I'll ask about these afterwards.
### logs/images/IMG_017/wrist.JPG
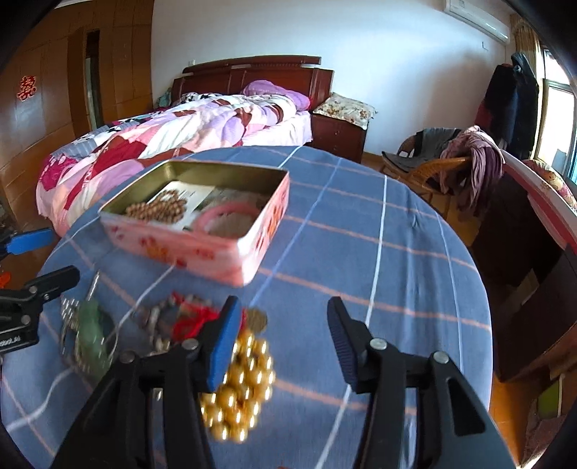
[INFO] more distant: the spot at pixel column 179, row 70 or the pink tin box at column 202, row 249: the spot at pixel column 179, row 70
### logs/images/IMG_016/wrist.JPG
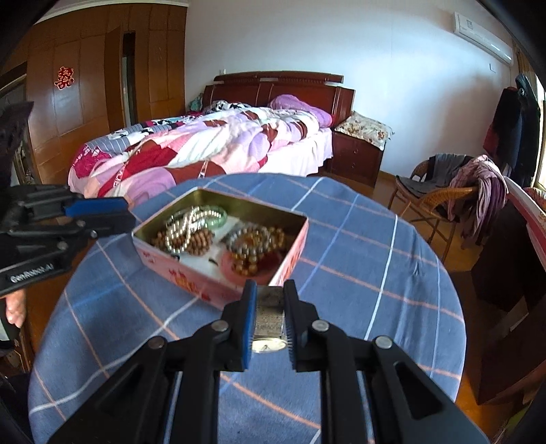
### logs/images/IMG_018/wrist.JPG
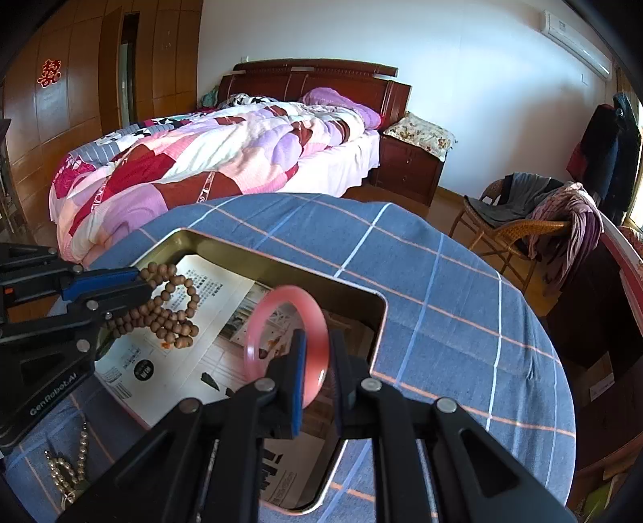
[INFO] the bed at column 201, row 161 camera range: 63.7cm
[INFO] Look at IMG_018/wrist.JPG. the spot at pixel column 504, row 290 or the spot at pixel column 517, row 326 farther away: the spot at pixel column 504, row 290
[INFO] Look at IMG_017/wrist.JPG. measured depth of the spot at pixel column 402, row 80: 145.0cm
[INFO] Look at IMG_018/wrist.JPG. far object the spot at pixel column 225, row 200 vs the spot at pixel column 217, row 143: the spot at pixel column 217, row 143
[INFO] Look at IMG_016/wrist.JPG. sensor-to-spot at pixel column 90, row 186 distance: 72.1cm
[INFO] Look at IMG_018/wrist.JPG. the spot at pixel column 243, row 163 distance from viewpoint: 60.9cm
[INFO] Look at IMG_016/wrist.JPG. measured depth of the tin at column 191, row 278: 20.2cm
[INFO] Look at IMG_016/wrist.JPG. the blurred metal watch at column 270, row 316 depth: 10.9cm
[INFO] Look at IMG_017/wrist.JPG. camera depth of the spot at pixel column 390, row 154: 108.9cm
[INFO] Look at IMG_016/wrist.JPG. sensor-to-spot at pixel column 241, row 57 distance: 203.9cm
